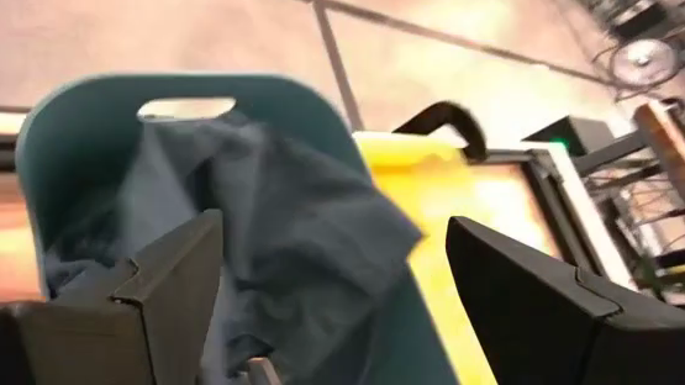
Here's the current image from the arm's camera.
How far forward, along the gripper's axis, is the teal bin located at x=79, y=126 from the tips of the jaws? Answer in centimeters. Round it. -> 10 centimeters
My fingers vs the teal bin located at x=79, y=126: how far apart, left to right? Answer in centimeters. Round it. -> 13 centimeters left
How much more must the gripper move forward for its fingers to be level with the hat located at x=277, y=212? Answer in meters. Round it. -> 0.11 meters
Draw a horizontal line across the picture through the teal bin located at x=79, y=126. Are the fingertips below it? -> Yes
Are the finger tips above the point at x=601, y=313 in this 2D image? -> Yes
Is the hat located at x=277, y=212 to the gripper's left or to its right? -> Left
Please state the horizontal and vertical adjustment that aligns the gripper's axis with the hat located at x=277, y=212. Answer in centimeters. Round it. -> 3 centimeters left / 5 centimeters down
